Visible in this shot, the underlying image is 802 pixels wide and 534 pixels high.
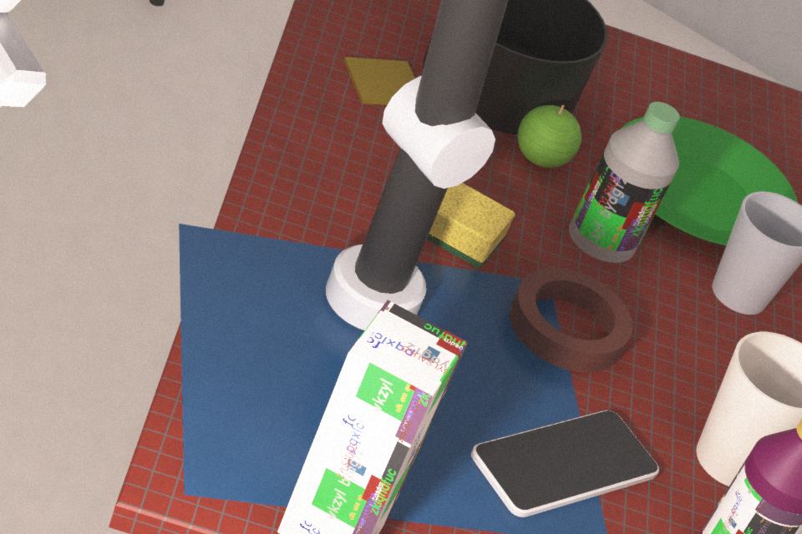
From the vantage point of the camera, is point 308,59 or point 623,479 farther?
point 308,59

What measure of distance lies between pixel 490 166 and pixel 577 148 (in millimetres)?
88

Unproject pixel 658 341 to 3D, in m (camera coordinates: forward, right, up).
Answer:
(1.708, 0.236, -0.068)

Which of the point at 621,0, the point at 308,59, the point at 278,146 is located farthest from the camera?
the point at 621,0

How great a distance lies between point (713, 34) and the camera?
3951 mm

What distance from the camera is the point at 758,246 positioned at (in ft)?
5.637

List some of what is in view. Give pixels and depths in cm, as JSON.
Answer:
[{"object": "bottle", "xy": [627, 187], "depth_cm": 171.6}, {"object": "phone", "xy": [564, 462], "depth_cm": 153.9}]

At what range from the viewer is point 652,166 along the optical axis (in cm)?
170.4

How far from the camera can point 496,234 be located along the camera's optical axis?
66.79 inches

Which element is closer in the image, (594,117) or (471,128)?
(471,128)

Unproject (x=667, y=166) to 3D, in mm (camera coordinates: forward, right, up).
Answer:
(1711, 245, 92)

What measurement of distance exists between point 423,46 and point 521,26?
11.3cm

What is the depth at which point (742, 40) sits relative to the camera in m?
3.921

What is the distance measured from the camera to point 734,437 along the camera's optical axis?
155.4 cm

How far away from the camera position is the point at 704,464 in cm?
159.6

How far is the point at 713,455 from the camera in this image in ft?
5.192

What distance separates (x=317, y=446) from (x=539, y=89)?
0.625 m

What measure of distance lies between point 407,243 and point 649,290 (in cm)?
31.3
